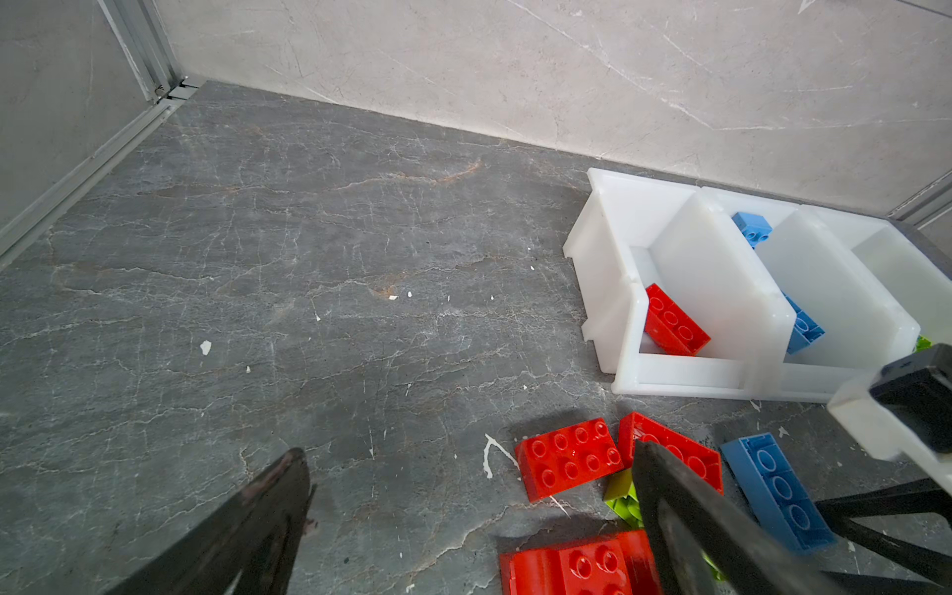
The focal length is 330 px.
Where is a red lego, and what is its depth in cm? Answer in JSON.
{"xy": [675, 321], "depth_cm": 29.3}
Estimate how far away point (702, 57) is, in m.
0.425
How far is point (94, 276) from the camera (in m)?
0.242
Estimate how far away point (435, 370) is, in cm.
25.1
